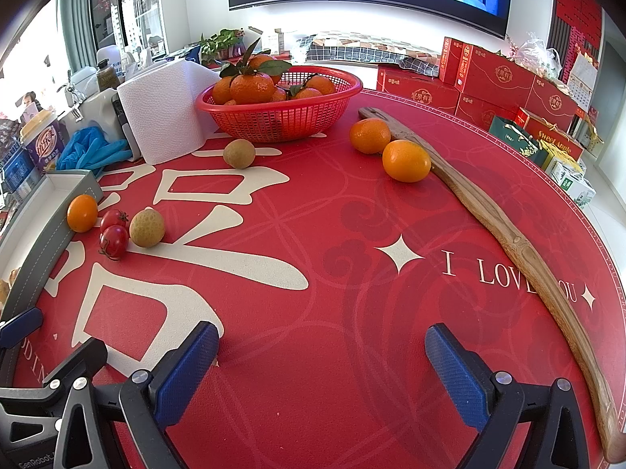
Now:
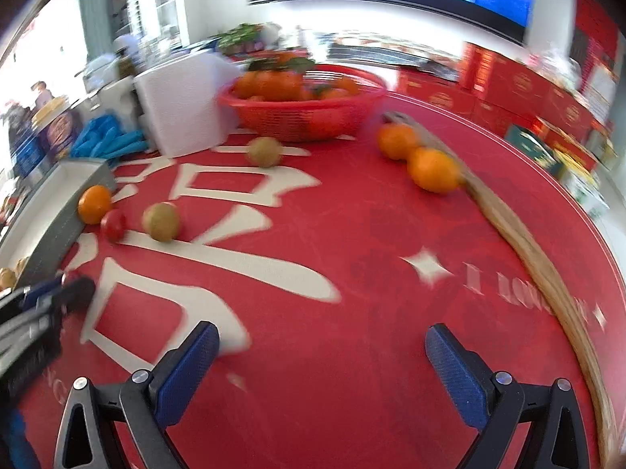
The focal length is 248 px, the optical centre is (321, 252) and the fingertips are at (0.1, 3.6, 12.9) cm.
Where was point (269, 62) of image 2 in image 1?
[242, 66]
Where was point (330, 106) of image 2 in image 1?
[302, 106]
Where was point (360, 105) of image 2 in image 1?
[332, 104]
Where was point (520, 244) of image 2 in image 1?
[500, 231]
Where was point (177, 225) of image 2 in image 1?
[159, 229]
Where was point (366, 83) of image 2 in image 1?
[340, 82]
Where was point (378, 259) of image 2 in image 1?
[353, 249]
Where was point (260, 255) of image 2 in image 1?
[239, 252]
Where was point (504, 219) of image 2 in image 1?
[482, 207]
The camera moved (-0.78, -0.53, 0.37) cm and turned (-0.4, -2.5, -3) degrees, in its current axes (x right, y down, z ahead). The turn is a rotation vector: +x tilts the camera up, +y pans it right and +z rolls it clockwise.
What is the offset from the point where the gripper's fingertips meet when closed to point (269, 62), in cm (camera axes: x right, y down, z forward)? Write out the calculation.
In image 1: (242, 66)
Lens distortion: too large to triangulate
Estimated depth: about 18.6 cm
Right of the camera: about -5.1 cm
Down from the camera: about -18.6 cm
From the fingertips = (right, down, depth) - fingertips = (-5.1, -18.6, 18.6) - (0.1, 3.6, 12.9) = (-5.2, -22.2, 5.7) cm
Between the fingers? no
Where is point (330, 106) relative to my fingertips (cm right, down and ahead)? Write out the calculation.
In image 1: (302, 106)
Lens distortion: too large to triangulate
Estimated depth: about 16.2 cm
Right of the camera: about 0.7 cm
Down from the camera: about -10.9 cm
From the fingertips = (right, down, depth) - fingertips = (0.7, -10.9, 16.2) - (0.1, 3.6, 12.9) = (0.6, -14.5, 3.3) cm
Between the fingers? no
